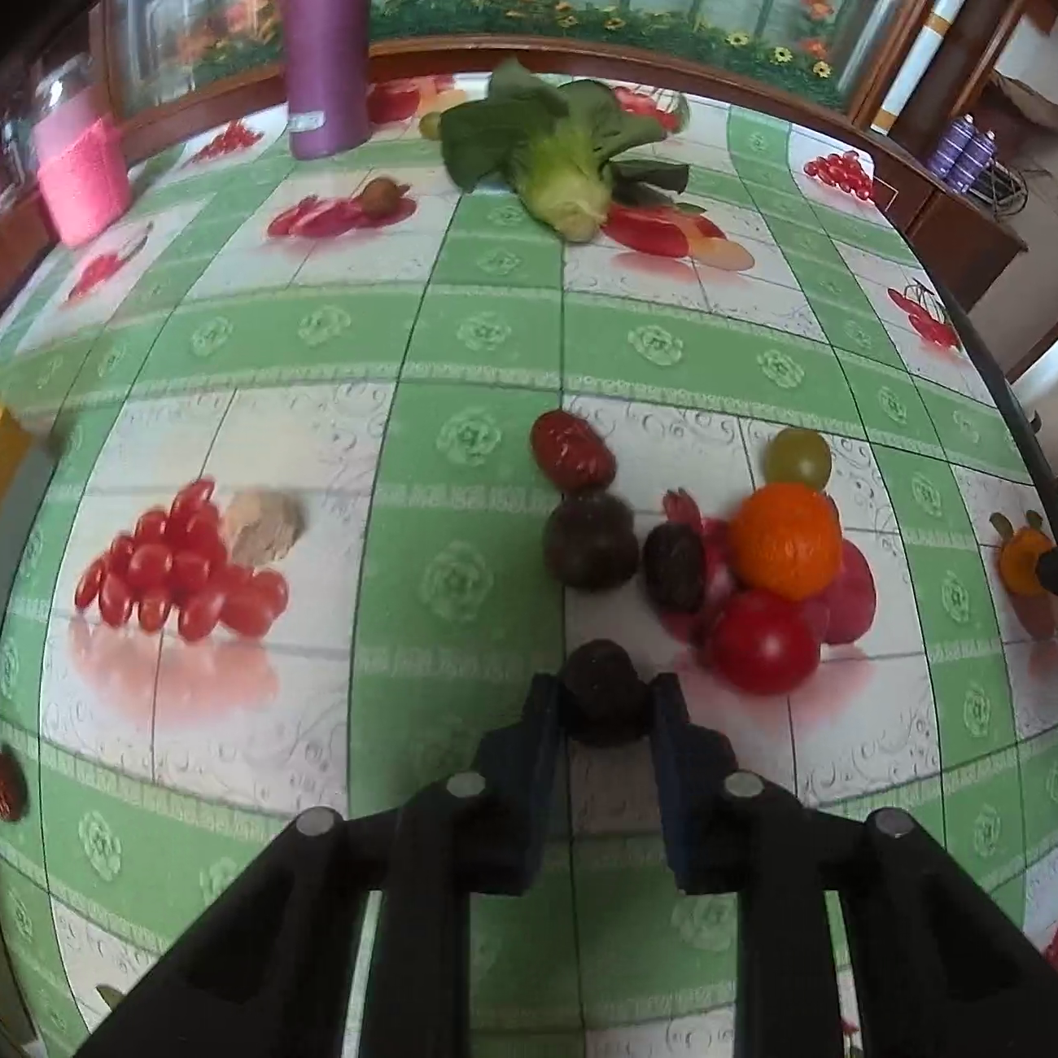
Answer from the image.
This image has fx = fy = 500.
How long is the dark round fruit at <674, 548> at its longest point? 2.4 centimetres.
4 centimetres of clearance, enough for the dark round fruit at <674, 548>? Yes.
Estimate how far from the lens the dark round fruit at <674, 548> is. 13.4 centimetres.
